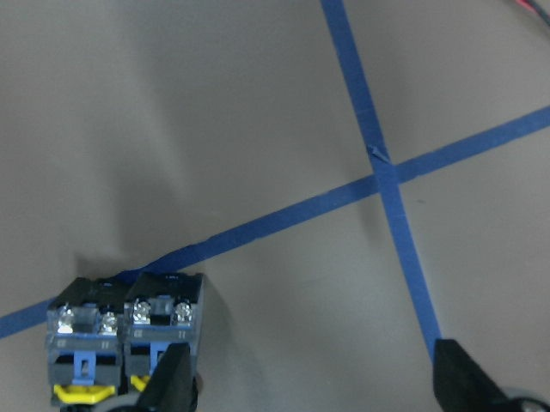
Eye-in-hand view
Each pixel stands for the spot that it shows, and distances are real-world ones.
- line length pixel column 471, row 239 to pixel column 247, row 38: 152mm
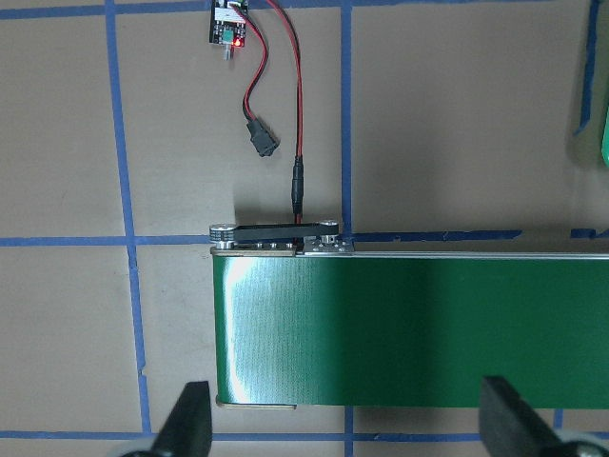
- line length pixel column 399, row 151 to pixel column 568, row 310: 220mm
